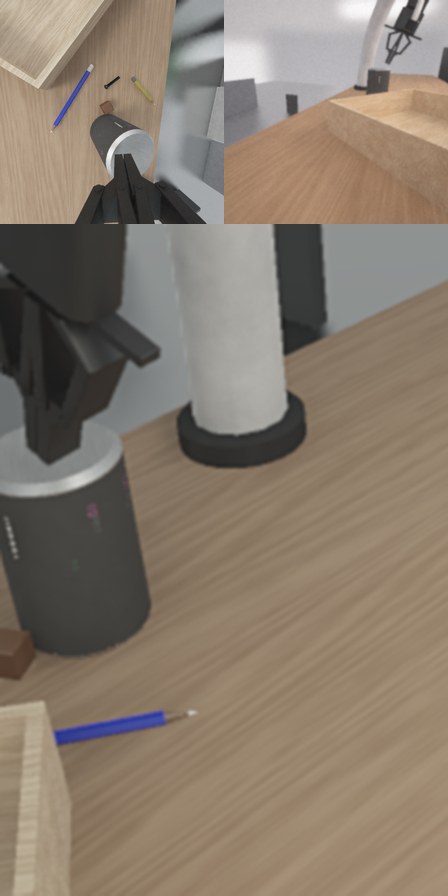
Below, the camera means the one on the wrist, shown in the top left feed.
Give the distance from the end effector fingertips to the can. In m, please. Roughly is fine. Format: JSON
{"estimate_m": 0.02}
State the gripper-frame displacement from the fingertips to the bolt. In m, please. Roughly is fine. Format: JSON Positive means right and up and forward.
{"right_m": -0.01, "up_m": 0.09, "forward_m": 0.12}
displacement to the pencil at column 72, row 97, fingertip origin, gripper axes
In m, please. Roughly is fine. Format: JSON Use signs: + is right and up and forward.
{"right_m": -0.08, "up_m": 0.07, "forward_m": 0.09}
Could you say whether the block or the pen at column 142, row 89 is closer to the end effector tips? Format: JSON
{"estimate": "block"}
